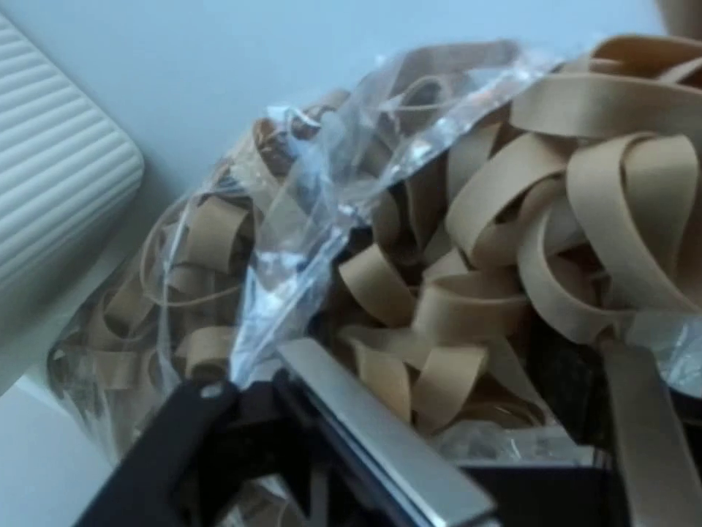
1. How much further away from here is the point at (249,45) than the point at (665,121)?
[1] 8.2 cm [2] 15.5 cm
[1] 8.2 cm
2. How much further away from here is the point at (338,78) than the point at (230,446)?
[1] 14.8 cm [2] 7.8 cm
[2] 7.8 cm
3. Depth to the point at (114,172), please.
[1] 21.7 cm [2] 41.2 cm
[1] 21.7 cm
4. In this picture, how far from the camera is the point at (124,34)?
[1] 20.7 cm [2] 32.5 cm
[1] 20.7 cm
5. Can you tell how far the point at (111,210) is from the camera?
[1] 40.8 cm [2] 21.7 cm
[2] 21.7 cm
